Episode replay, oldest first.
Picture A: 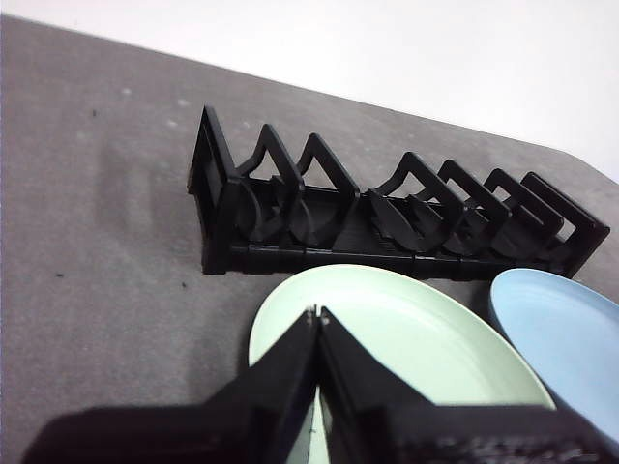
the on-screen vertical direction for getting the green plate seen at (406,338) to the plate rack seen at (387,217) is up
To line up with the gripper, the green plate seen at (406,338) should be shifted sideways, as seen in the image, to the left.
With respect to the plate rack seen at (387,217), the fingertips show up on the left side of the frame.
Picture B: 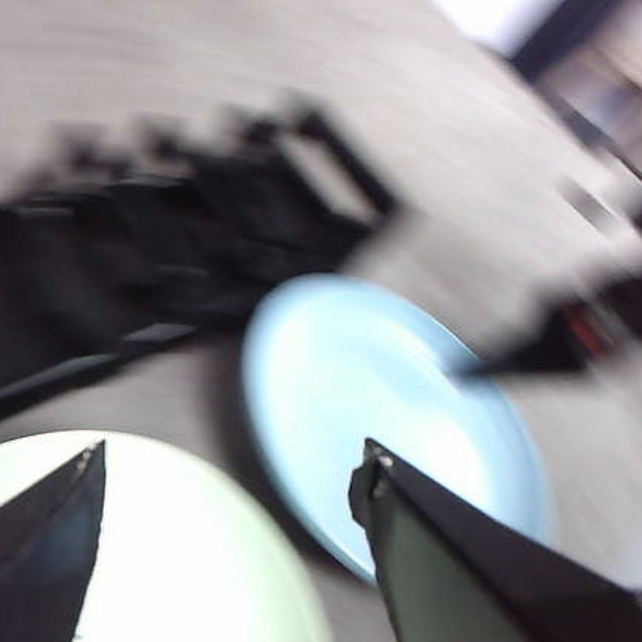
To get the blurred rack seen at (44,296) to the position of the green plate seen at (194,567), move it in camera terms 8 centimetres to the right, 13 centimetres down and 4 centimetres back.
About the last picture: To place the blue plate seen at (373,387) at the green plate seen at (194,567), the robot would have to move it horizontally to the left in the image.
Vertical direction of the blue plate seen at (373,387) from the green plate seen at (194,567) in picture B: up
